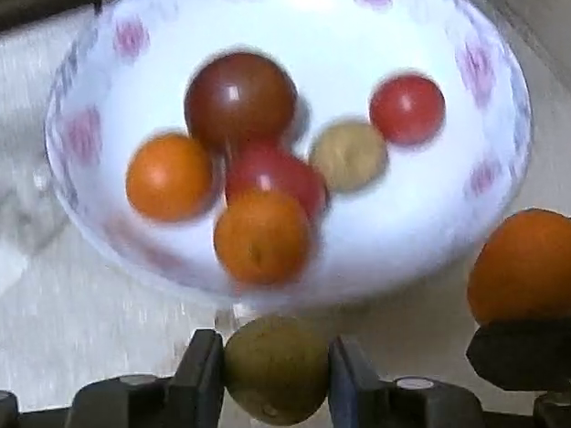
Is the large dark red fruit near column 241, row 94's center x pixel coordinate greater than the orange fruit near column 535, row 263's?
No.

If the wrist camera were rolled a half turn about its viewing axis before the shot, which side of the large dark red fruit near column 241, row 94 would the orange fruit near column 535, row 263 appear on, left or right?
Left.

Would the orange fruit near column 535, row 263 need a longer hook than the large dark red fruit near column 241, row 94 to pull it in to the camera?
No.

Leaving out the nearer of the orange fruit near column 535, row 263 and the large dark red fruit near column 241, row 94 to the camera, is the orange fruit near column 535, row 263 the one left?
No.

